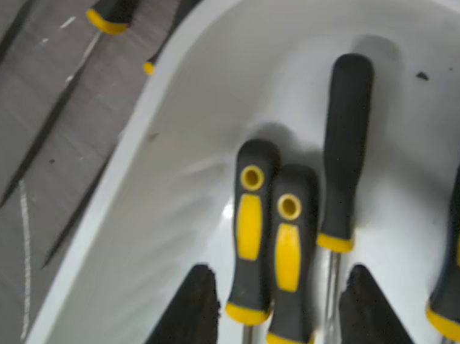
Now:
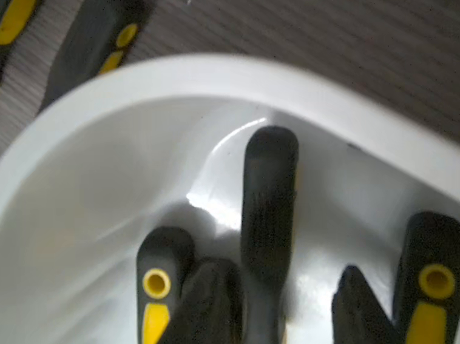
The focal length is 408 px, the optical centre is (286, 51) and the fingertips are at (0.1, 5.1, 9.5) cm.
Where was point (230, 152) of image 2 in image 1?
[313, 82]
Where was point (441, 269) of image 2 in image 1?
out of view
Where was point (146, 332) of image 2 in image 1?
[241, 218]
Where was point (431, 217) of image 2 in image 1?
out of view
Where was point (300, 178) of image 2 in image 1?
[374, 100]
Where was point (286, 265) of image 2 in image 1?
[359, 169]
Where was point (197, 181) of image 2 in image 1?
[284, 106]
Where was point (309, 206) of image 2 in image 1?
[378, 133]
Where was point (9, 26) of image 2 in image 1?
out of view
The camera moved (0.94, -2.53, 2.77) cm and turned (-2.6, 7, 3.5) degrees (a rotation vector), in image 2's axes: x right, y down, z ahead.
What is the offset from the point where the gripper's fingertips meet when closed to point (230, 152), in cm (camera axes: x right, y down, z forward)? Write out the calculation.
In image 1: (313, 82)
Lens distortion: small
Without the rotation = (313, 82) rotated by (2.6, -7, -3.5) degrees = (264, 63)
Parallax in y = 63 - 152 = -89 px
Pixels from centre = 63 - 51 = 12 px
Depth = (focal length · move down - pixels from centre · move ahead) / parallax = (408 · (-2.53) - 12 · 2.77) / (-89) = (-1032.24 - 33.24) / (-89) = -1065.48 / (-89) = 12.0 cm
Right of the camera ≈ -1.6 cm
Down from the camera ≈ 2.7 cm
Offset = (right, down, depth) - fingertips = (-1.6, 2.7, 12.0) - (0.1, 5.1, 9.5) = (-1.7, -2.4, 2.5) cm
Would closing now pinch that exact spot? no
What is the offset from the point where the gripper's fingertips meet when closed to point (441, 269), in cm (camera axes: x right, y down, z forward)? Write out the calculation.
In image 1: out of view, so can't triangulate
Depth by eye ≈ 9.6 cm
Right of the camera ≈ 3.7 cm
Down from the camera ≈ 4.8 cm
Offset = (right, down, depth) - fingertips = (3.7, 4.8, 9.6) - (0.1, 5.1, 9.5) = (3.6, -0.3, 0.1) cm
Would closing now pinch that exact spot? maybe
